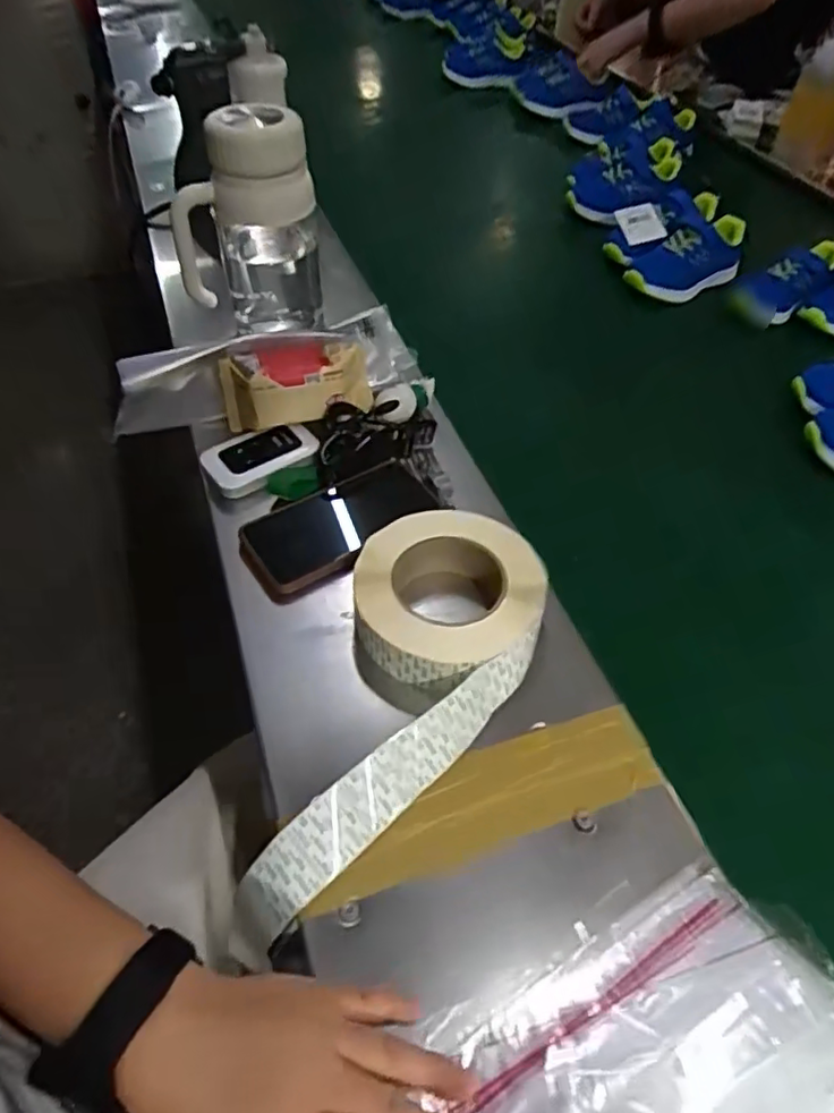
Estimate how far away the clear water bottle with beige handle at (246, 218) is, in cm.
67.0
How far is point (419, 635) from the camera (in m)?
0.410
